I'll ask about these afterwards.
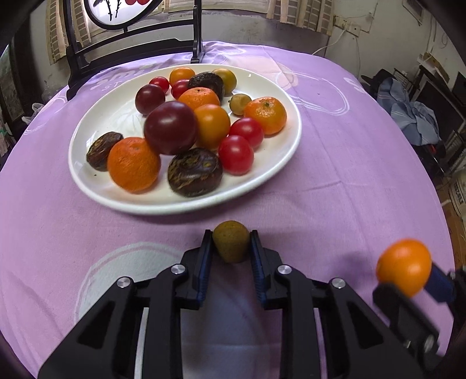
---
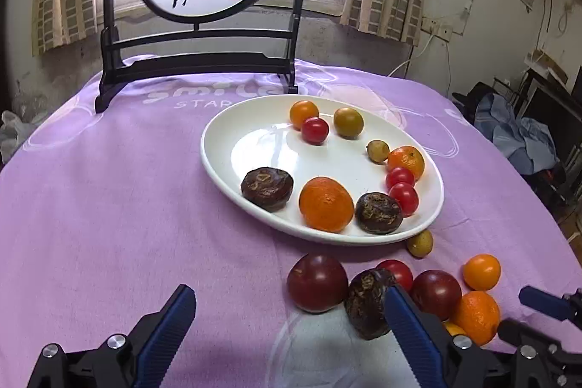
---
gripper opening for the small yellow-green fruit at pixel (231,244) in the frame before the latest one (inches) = 0.9
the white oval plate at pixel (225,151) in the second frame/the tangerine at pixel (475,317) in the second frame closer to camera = tangerine
